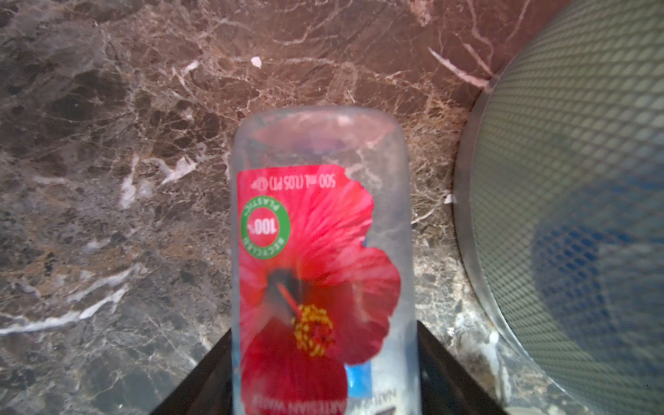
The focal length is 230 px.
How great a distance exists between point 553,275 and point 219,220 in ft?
0.48

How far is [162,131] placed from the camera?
0.13 metres

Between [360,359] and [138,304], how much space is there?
124mm

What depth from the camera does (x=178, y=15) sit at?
136 mm

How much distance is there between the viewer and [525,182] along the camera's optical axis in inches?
3.46

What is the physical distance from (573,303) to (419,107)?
108 mm

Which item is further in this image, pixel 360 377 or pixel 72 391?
pixel 72 391

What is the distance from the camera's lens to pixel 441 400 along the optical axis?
0.07 metres

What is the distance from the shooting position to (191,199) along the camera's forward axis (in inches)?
5.07

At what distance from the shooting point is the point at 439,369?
7.1cm

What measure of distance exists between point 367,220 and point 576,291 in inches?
2.83

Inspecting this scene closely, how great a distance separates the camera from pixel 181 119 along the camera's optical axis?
13.2cm

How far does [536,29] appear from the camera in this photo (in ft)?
0.48

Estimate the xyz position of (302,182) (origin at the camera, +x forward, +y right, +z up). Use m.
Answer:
(0.069, -0.007, 0.005)

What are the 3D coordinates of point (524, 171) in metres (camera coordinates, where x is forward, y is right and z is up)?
(0.088, 0.075, 0.010)

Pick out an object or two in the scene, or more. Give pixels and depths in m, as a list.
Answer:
- marble table (107, 180): 0.127 m
- bin (575, 180): 0.070 m

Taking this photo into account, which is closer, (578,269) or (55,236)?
(578,269)
